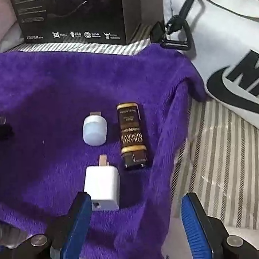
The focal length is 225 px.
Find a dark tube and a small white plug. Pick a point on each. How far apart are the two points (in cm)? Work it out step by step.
Dark tube: at (132, 135), depth ≈ 21.3 cm
Small white plug: at (94, 130), depth ≈ 20.7 cm
Gap across the image ≈ 3.5 cm
Depth gap = 21.3 - 20.7 = 0.6 cm
Distance = √(gap across the image² + depth gap²) = √(3.5² + 0.6²) = 3.6 cm
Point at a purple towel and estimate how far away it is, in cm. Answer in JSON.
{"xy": [59, 97], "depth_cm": 26.6}
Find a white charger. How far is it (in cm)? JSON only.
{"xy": [102, 187], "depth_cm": 16.7}
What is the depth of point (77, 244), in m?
0.085
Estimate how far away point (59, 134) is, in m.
0.233
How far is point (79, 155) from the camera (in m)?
0.215
